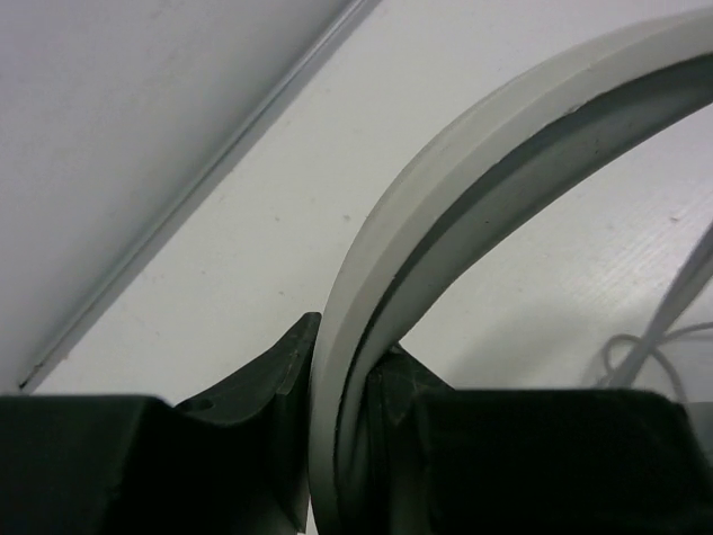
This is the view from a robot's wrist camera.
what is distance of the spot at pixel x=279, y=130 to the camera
~49.4 centimeters

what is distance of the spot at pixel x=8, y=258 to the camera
~49.9 centimeters

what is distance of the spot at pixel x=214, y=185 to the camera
~51.9 centimeters

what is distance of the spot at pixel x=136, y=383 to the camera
~48.8 centimeters

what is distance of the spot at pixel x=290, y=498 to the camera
~7.7 centimeters

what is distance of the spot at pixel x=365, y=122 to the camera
~44.8 centimeters

